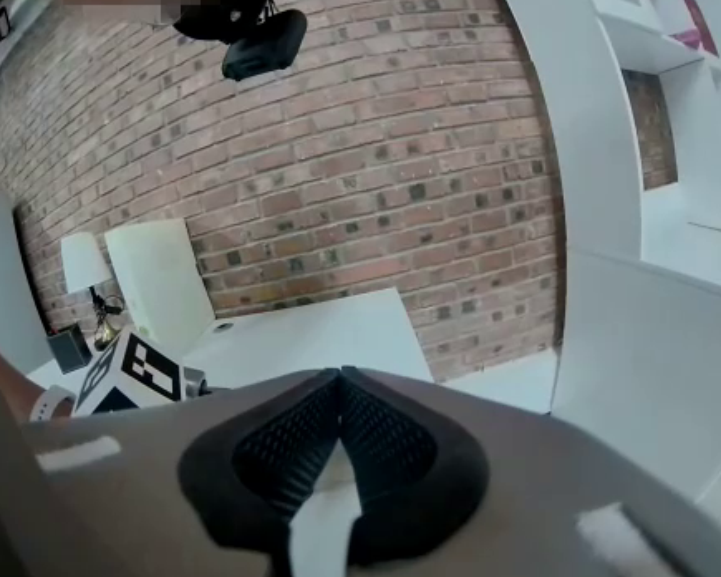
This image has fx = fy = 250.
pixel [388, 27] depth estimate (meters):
0.44
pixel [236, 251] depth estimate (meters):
0.64
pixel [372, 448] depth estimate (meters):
0.09
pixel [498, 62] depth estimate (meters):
0.48
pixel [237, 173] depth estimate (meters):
0.56
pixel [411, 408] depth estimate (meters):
0.08
